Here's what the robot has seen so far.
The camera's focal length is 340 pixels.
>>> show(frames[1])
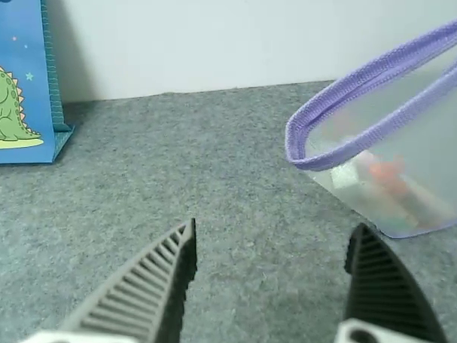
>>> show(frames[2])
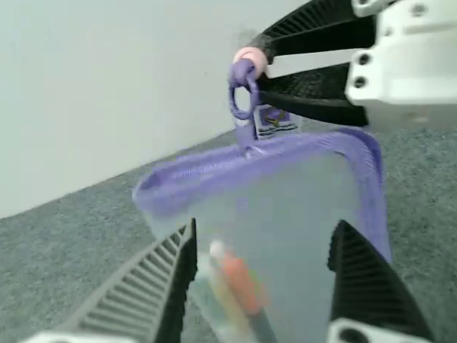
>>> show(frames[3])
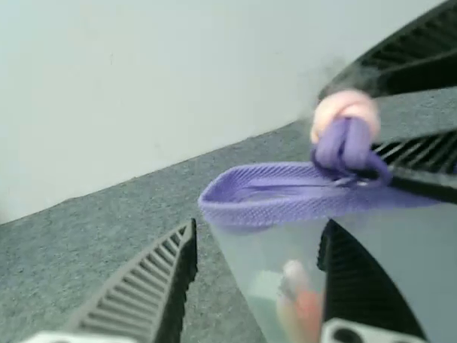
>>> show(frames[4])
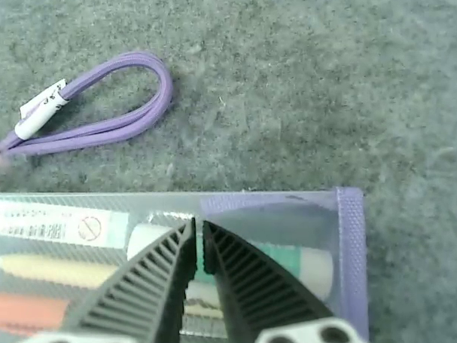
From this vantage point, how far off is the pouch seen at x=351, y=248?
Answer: about 5.2 inches
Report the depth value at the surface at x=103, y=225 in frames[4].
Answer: about 6.0 inches
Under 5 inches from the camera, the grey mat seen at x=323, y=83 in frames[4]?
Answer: no
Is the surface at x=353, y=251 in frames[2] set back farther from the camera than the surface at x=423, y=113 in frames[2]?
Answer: no
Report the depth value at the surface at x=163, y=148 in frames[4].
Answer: about 6.7 inches
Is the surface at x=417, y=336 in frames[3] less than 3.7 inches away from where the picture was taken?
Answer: yes
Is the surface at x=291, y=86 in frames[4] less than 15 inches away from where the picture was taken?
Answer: yes
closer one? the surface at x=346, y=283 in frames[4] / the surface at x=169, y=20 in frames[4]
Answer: the surface at x=346, y=283 in frames[4]
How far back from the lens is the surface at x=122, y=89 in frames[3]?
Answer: about 19.6 inches
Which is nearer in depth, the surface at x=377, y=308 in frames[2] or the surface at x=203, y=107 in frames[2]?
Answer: the surface at x=377, y=308 in frames[2]
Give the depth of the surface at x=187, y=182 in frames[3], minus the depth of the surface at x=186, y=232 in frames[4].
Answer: 16.2 inches
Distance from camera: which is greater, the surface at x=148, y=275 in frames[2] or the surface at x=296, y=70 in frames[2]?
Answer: the surface at x=296, y=70 in frames[2]
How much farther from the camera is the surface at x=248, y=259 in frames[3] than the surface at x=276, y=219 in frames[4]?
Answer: 8.9 inches
